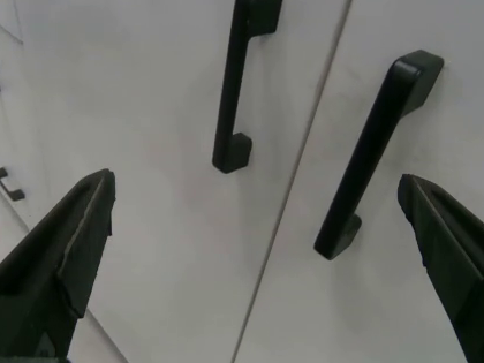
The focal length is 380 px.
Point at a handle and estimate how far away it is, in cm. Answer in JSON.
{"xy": [415, 68], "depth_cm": 13.8}
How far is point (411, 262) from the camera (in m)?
0.195
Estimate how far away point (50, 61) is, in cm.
40.6
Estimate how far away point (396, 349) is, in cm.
22.3
